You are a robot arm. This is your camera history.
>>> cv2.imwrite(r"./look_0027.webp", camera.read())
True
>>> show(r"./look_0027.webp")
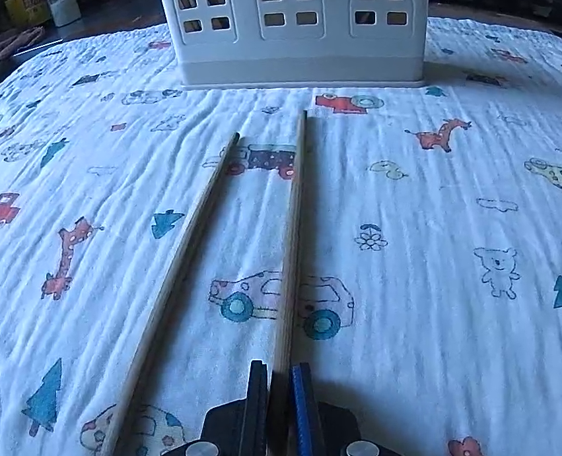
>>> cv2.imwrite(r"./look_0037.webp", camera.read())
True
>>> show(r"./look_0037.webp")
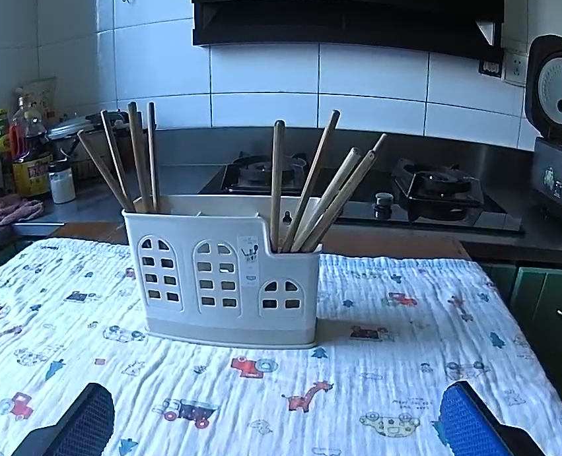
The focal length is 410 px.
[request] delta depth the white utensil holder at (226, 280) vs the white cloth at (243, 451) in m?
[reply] ~0.104 m
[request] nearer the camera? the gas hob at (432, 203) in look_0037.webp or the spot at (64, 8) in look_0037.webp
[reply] The gas hob at (432, 203) in look_0037.webp
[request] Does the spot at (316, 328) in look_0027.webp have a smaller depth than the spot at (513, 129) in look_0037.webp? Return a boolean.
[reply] True
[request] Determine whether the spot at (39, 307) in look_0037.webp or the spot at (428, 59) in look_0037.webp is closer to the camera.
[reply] The spot at (39, 307) in look_0037.webp
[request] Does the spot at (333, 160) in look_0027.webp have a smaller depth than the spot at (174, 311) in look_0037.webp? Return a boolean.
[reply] True
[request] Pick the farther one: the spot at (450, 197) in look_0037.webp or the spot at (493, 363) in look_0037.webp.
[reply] The spot at (450, 197) in look_0037.webp
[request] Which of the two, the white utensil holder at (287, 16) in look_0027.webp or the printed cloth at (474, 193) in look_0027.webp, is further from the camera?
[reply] The white utensil holder
